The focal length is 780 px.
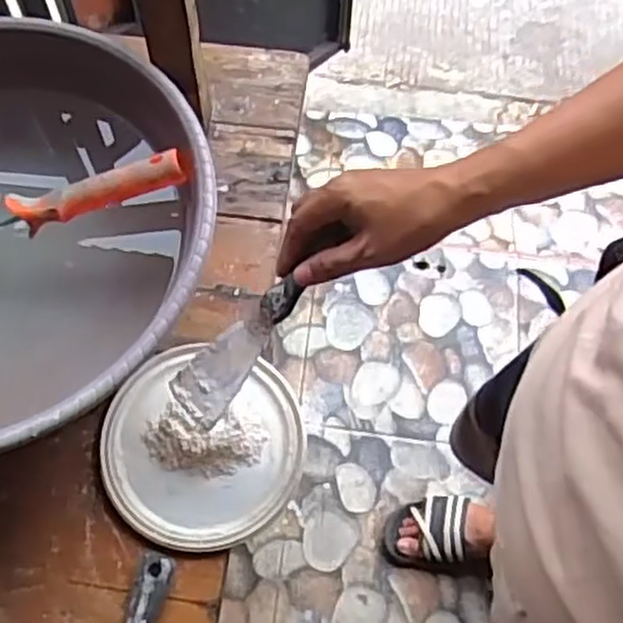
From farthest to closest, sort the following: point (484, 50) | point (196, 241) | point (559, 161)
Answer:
point (484, 50), point (196, 241), point (559, 161)

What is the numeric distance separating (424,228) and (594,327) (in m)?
0.147

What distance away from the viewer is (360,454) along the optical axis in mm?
1443

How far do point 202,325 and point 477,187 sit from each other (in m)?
0.339

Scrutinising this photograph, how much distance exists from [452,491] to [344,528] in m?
0.199

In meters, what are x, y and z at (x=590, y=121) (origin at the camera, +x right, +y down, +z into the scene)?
(0.176, -0.122, 0.498)

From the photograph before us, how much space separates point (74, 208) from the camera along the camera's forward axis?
0.678 m

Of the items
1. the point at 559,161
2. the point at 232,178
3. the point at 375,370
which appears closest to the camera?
the point at 559,161

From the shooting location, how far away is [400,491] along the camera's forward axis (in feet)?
4.659

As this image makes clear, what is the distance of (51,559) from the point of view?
0.661m

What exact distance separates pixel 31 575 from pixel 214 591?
0.154 m

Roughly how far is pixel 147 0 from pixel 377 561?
39.86 inches

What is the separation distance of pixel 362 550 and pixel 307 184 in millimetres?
761

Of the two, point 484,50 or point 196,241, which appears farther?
point 484,50

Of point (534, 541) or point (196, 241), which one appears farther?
point (196, 241)

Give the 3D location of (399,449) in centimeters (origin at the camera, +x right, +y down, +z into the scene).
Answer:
(15.6, 24.6, 145.1)

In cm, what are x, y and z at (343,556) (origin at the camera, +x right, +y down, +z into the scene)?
(5.1, 41.4, 137.3)

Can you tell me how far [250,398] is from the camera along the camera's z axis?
713 mm

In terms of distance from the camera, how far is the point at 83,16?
1230mm

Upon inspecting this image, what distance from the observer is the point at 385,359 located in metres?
1.515

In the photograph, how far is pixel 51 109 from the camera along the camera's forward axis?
0.794 metres

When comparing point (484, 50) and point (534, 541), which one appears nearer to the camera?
point (534, 541)

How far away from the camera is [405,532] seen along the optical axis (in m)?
1.355
